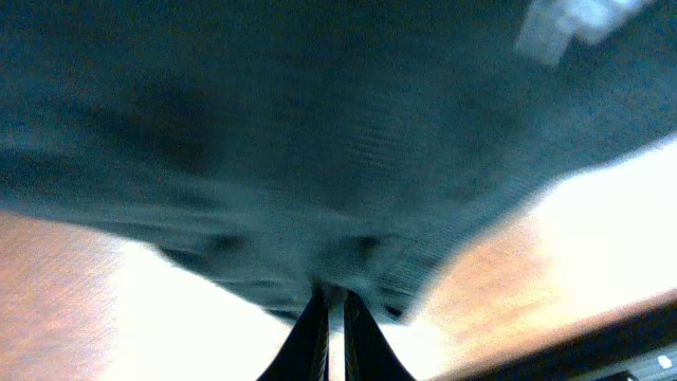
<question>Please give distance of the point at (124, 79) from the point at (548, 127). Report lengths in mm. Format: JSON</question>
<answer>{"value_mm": 116}</answer>
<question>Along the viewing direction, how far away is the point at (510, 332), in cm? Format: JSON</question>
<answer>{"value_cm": 18.8}</answer>
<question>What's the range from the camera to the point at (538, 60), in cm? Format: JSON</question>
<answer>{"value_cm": 8.9}</answer>
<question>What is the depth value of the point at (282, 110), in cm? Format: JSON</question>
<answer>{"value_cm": 9.0}</answer>
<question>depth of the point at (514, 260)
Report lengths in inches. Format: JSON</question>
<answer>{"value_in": 5.6}</answer>
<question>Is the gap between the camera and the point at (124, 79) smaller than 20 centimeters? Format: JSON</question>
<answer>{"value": true}</answer>
